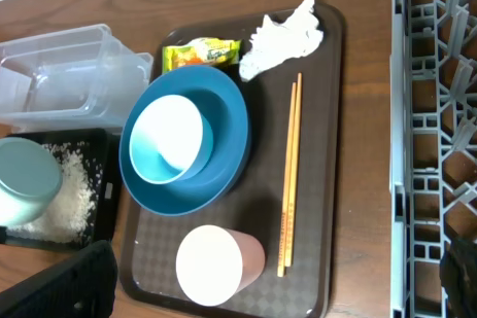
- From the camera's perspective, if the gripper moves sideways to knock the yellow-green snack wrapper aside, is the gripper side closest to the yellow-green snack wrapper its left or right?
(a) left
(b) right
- (a) left
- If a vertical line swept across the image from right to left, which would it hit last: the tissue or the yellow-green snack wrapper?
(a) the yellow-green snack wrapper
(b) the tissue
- (a) the yellow-green snack wrapper
